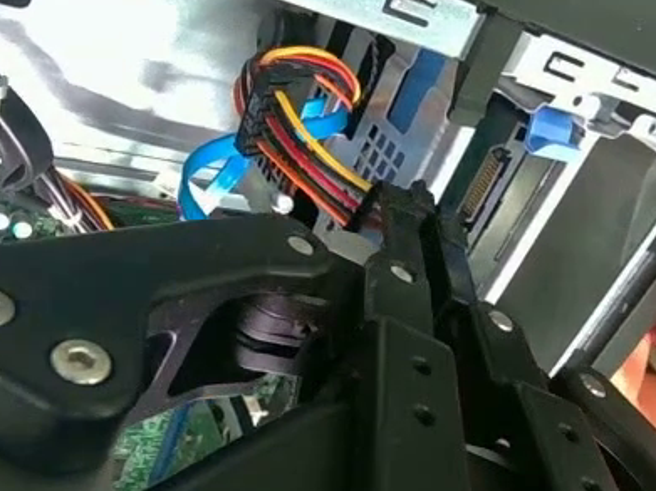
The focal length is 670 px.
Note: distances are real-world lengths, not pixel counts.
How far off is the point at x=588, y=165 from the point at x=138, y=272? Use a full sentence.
Measured in 3D, the distance from the point at x=138, y=272 to the point at x=588, y=165 is 219 millimeters.
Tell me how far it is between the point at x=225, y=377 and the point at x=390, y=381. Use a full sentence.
As the crow flies, the point at x=225, y=377 to the point at x=390, y=381 is 34 millimeters.
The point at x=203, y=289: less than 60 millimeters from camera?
nope
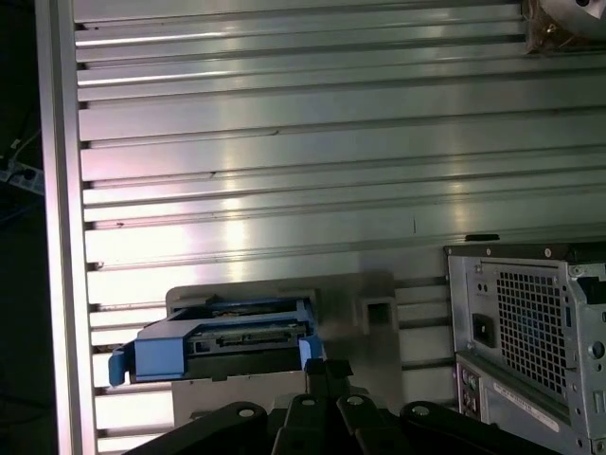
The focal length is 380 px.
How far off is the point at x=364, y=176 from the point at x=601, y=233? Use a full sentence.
Measured in 3D, the distance from the point at x=601, y=233 to the point at x=364, y=176 is 247 millimeters.
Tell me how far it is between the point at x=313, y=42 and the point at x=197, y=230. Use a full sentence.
As the crow flies, the point at x=313, y=42 to the point at x=197, y=230 is 222 millimeters.
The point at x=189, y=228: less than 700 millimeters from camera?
yep
